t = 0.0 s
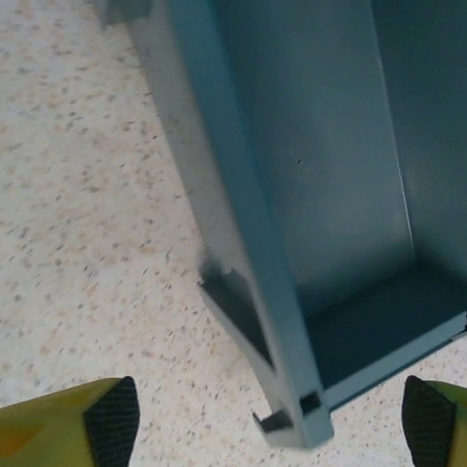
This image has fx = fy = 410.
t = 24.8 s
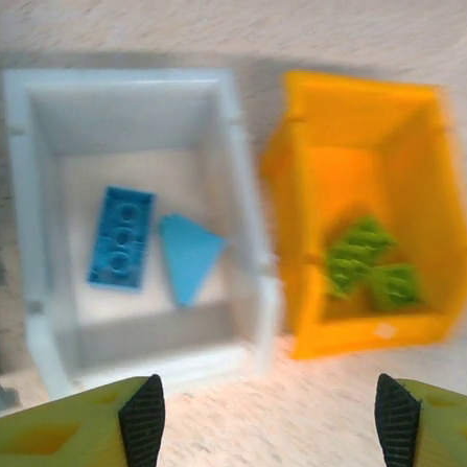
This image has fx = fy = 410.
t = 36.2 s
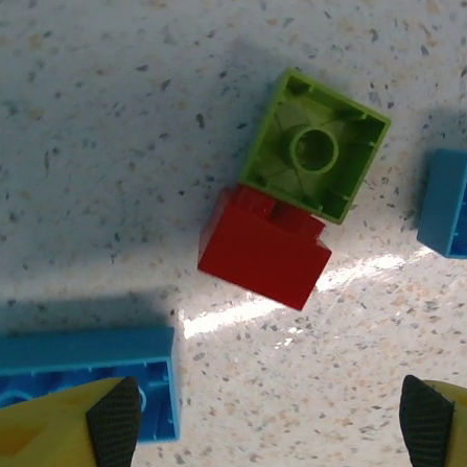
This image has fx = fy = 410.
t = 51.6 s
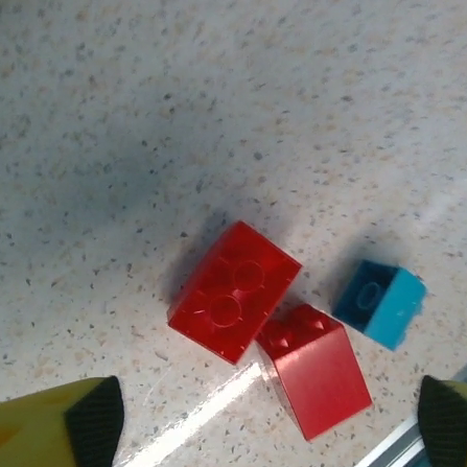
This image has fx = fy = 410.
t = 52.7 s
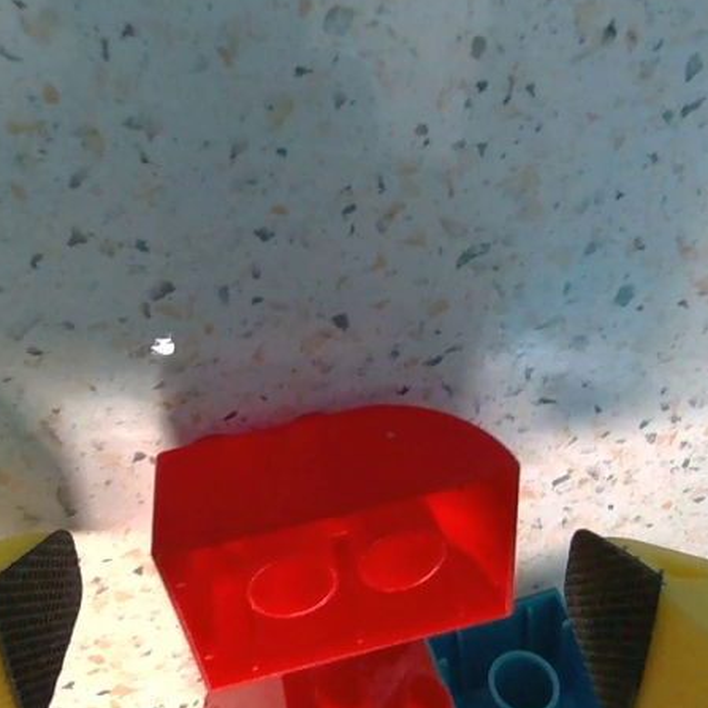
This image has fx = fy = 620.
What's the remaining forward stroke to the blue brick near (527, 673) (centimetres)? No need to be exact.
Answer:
approximately 1 cm
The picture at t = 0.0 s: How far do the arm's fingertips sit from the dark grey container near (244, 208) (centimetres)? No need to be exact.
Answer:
approximately 5 cm
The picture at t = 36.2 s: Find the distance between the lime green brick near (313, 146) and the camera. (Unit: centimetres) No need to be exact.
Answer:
approximately 12 cm
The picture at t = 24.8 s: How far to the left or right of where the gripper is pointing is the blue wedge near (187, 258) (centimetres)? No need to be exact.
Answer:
5 cm to the left
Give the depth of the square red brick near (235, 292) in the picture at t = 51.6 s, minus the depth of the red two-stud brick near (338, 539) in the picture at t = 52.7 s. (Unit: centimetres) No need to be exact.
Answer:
8 cm
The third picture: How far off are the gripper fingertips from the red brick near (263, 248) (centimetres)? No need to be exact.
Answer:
approximately 4 cm
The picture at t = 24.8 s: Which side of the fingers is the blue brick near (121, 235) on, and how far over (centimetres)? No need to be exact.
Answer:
9 cm to the left
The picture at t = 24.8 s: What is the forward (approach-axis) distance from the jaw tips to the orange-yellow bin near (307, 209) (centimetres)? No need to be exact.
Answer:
approximately 15 cm
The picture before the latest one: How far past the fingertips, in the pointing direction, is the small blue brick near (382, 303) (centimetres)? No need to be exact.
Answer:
approximately 7 cm
